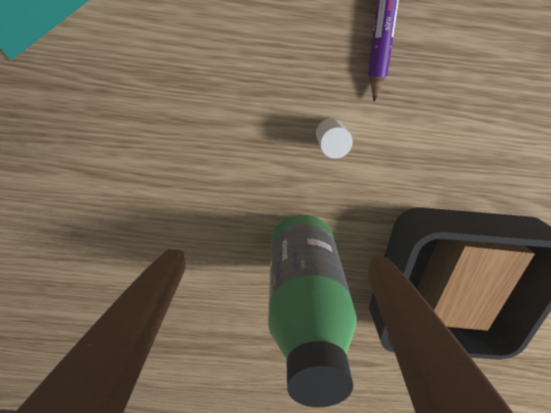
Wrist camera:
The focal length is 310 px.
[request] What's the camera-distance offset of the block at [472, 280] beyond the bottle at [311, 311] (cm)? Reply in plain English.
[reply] It's 6.7 cm deeper.
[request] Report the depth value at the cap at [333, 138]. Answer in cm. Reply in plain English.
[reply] I'd estimate 18.1 cm.
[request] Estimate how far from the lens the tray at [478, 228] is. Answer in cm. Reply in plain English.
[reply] Roughly 20.8 cm.
